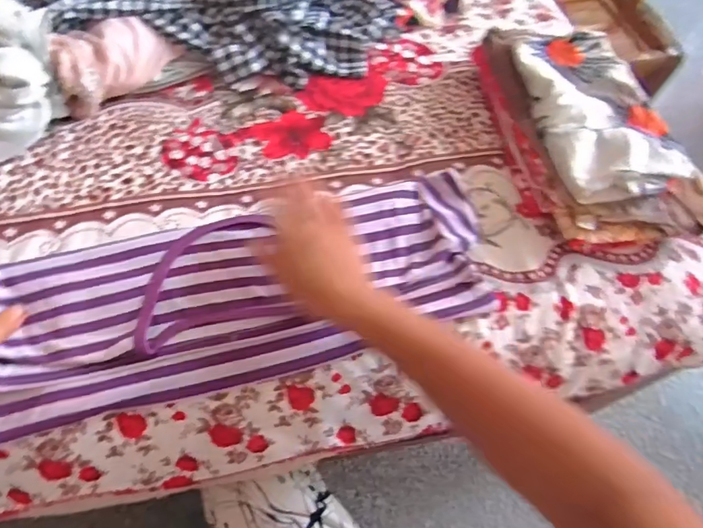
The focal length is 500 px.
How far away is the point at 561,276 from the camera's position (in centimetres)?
52.4

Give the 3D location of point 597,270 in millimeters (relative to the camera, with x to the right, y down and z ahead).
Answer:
(245, 6, 532)

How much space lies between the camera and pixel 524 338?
494mm

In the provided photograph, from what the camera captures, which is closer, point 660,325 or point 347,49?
point 660,325

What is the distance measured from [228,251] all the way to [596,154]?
0.379m

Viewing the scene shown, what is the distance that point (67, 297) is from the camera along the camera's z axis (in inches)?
16.91

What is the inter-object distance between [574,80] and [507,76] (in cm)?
7.2

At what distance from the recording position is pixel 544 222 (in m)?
0.556

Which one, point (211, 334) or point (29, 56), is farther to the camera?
point (29, 56)

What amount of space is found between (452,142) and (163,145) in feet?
1.101

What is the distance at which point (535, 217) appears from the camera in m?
0.564

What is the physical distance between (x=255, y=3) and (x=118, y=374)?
47.1 cm

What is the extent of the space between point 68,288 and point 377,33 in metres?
0.507

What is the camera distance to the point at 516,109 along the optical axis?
60.0cm

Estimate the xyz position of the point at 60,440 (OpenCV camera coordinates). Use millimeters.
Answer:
(-243, 147, 394)

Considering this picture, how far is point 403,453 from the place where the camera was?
90.6 cm

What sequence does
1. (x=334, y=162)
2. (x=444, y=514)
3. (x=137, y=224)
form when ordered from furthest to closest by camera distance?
(x=444, y=514), (x=334, y=162), (x=137, y=224)

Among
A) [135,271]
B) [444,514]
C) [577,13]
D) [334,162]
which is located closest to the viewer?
[135,271]

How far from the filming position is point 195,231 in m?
0.470

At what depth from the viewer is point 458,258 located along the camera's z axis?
50.4cm

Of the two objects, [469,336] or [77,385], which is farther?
[469,336]

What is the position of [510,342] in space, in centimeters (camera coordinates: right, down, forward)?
(14.8, 7.4, 49.1)

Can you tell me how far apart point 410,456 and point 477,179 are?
1.770 feet
